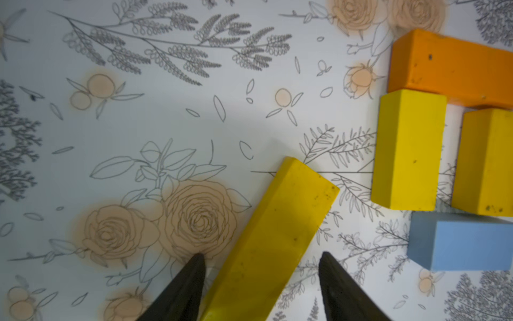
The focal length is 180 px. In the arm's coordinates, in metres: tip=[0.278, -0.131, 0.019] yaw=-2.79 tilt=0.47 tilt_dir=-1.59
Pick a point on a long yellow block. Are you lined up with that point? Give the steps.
Long yellow block: pixel (278, 230)
Going straight down, the gripper lands at: (259, 261)
Gap right in the picture: about 0.007 m
Gap up in the picture: about 0.017 m
Picture right, in the arm's axes = (cos(yaw), sin(yaw)) = (cos(-2.79), sin(-2.79)) = (-0.939, -0.344)
Picture up, in the arm's axes = (-sin(yaw), cos(yaw)) = (0.344, -0.939)
Move = gap right * picture right + gap up * picture up = 0.007 * (-0.939, -0.344) + 0.017 * (0.344, -0.939) = (-0.001, -0.018) m
Target = tip + move = (0.278, -0.131) + (-0.001, -0.018) = (0.277, -0.149) m
Length of the move = sqrt((-0.001)^2 + (-0.018)^2) = 0.018 m
Lined up (within 0.02 m)? 0.018 < 0.02, so yes
